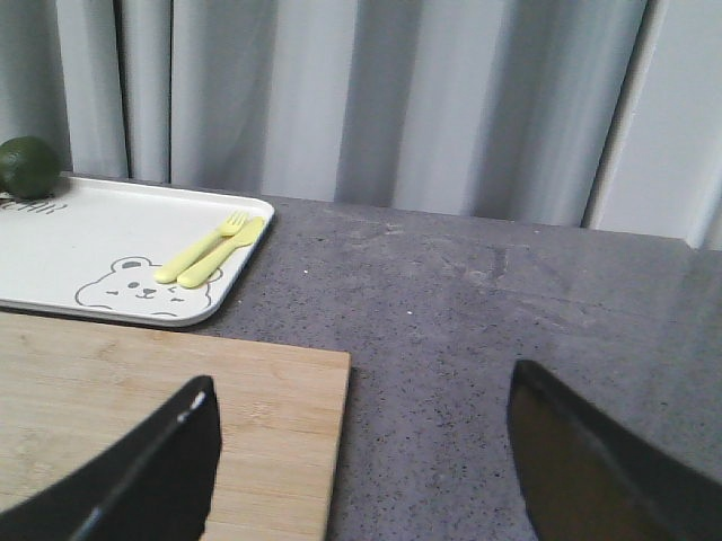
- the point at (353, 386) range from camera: 0.412 m.
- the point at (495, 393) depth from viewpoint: 0.418 m.
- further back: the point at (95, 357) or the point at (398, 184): The point at (398, 184).
